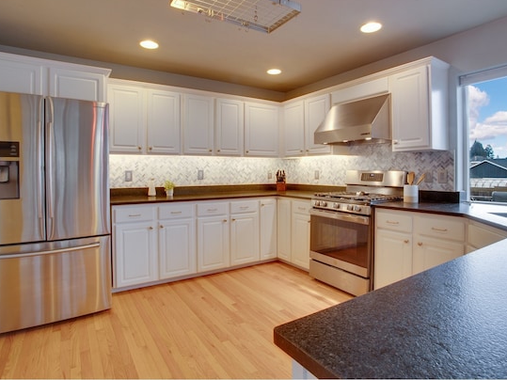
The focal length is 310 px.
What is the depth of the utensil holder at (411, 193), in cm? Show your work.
Edges: (410, 184), (410, 203)
Actual span ≈ 18.7 cm
Span in the image = 203 - 184 = 19 px
Depth = focal length · actual span / span in the image = 310 · 18.7 / 19 = 305.1 cm
